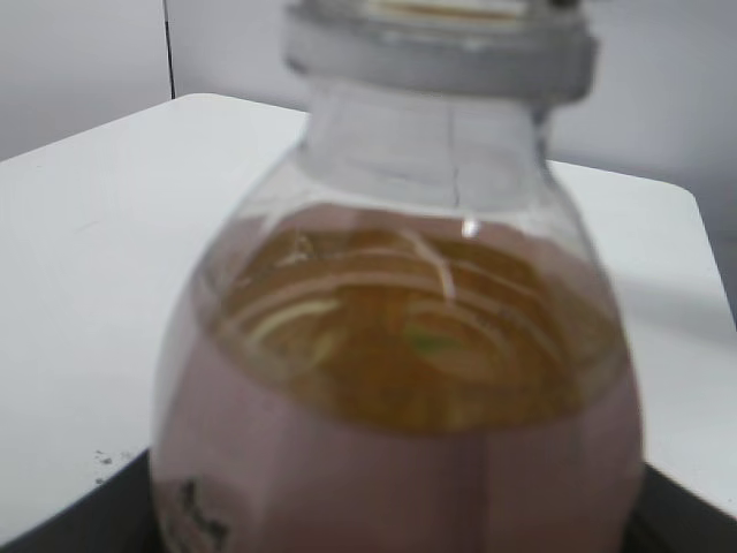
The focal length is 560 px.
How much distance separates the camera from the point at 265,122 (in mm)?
645

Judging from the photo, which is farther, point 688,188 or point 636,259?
point 688,188

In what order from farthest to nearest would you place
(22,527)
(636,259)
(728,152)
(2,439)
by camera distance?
(728,152) → (636,259) → (2,439) → (22,527)

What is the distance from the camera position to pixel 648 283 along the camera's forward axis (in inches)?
16.06

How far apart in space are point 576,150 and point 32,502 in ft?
1.83

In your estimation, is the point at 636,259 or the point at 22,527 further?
the point at 636,259

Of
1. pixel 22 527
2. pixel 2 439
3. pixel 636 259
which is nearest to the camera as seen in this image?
pixel 22 527

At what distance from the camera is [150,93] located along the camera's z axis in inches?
28.98

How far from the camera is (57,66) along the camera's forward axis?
0.62 m

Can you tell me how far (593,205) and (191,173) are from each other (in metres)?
0.36

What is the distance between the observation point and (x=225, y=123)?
2.069ft

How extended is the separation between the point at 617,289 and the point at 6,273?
0.40 m

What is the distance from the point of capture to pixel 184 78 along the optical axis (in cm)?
75.1

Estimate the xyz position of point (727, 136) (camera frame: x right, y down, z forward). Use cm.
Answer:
(34.0, -11.5, 54.2)

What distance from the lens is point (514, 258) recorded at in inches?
16.37

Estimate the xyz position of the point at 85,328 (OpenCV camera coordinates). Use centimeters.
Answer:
(-15.9, 4.0, 32.1)

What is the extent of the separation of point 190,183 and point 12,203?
133 millimetres

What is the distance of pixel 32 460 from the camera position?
0.805ft

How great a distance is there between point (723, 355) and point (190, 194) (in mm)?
402

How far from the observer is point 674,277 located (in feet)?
1.38

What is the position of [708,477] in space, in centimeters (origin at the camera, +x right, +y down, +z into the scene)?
(15.8, 10.2, 26.6)

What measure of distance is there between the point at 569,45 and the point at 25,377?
1.732 feet

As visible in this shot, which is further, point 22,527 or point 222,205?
point 222,205
